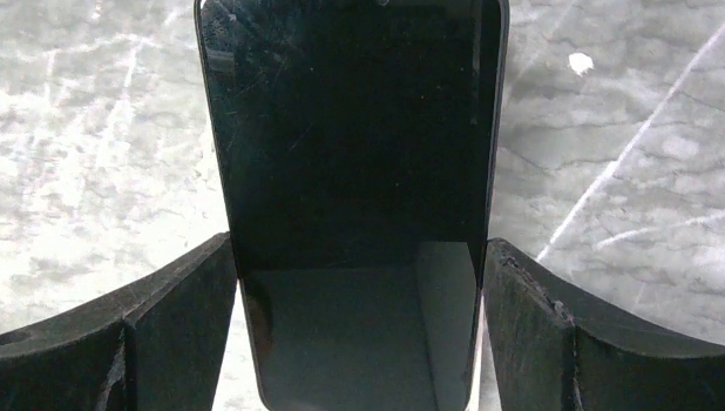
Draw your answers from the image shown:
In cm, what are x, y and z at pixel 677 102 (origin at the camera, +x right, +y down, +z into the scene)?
(9.5, -3.1, 14.7)

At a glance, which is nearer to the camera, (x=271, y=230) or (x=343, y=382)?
(x=271, y=230)

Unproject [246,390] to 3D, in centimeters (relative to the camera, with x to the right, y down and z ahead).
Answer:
(-4.5, 7.3, 20.5)

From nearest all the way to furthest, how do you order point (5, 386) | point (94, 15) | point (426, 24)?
point (5, 386) → point (426, 24) → point (94, 15)

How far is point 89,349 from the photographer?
0.246 ft

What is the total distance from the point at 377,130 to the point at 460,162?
0.072 ft

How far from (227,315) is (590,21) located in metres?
0.134

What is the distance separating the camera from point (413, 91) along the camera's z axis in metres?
0.118

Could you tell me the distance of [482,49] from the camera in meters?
0.112

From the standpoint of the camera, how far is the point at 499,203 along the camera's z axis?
16.6 centimetres

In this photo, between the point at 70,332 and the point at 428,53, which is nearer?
the point at 70,332

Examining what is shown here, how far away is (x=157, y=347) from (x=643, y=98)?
14.6 centimetres

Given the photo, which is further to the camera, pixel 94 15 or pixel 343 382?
pixel 94 15

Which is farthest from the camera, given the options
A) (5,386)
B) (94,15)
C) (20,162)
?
(20,162)

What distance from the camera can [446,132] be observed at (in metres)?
0.122

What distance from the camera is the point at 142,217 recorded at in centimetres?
19.8

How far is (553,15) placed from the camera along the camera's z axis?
14.9cm

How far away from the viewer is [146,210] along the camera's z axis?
0.645 ft

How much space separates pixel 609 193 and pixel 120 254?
18.1 cm

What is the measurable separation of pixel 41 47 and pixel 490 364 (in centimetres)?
20.1

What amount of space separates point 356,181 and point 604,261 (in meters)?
0.090

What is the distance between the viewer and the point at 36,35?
0.190 meters

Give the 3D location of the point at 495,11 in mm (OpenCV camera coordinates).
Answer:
(29, -43, 109)
